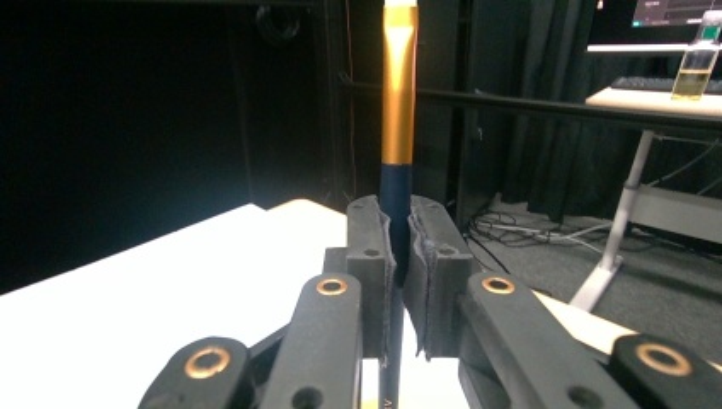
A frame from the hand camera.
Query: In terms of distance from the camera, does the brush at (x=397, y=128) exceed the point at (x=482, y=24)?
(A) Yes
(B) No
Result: (B) No
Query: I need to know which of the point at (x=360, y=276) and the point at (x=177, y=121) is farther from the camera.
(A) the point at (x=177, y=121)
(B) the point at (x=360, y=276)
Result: (A) the point at (x=177, y=121)
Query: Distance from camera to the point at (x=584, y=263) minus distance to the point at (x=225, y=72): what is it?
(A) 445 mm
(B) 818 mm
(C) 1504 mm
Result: (A) 445 mm
